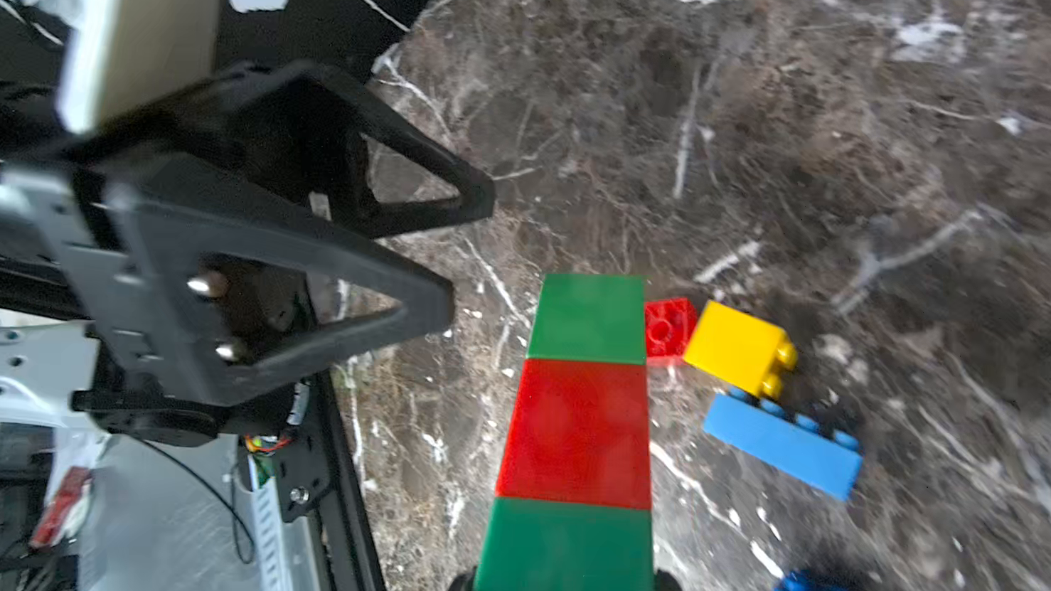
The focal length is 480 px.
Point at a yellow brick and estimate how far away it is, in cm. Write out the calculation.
Pixel: (744, 350)
Opposite edges: (728, 383), (757, 319)
Apparent span = √((757 − 728)² + (383 − 319)²) = 70 px
Actual span ≈ 3.2 cm
Distance from the camera = focal length × actual span / apparent span = 480 × 3.2 / 70 = 21.9 cm
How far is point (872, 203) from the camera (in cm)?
24.4
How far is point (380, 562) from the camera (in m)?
0.360
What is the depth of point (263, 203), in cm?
12.5
